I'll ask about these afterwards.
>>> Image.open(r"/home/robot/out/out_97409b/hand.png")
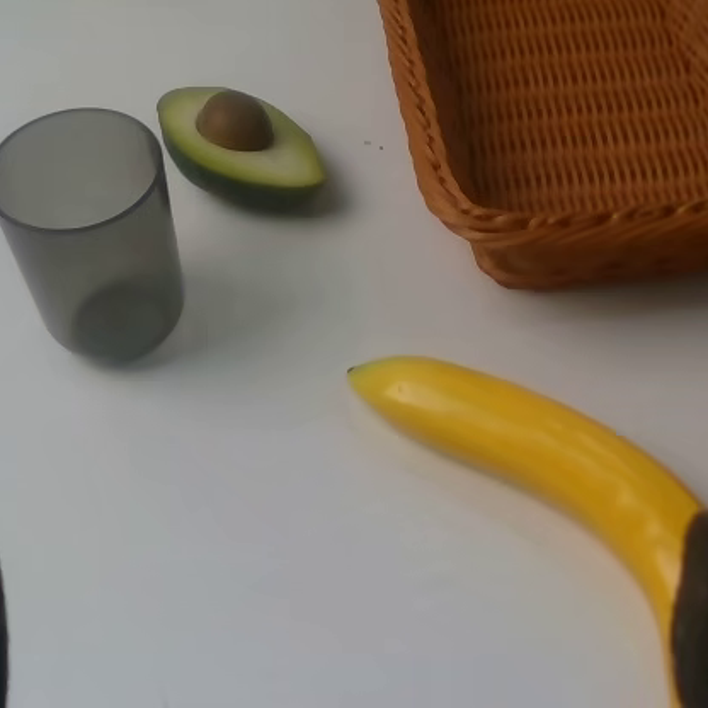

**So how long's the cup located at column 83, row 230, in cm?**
About 11 cm.

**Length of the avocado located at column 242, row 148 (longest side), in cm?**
About 9 cm.

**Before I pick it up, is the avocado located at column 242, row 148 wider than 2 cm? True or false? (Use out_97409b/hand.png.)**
True.

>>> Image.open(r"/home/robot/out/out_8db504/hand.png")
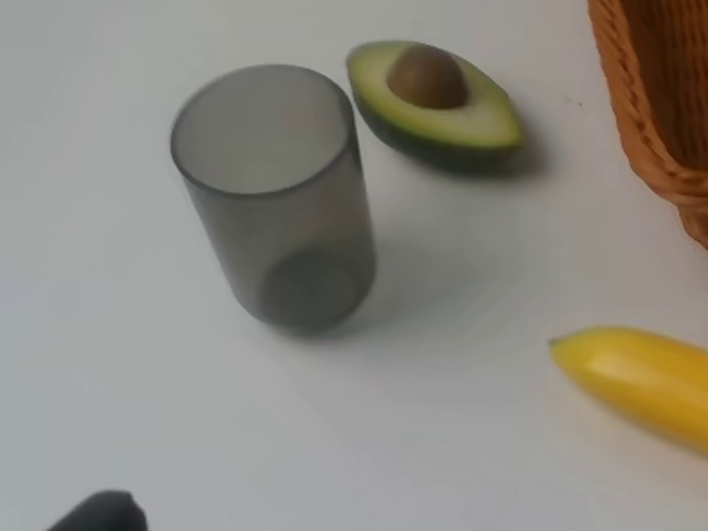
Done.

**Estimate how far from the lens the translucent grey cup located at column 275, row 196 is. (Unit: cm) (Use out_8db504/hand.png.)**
About 39 cm.

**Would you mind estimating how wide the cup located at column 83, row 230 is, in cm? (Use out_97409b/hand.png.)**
About 6 cm.

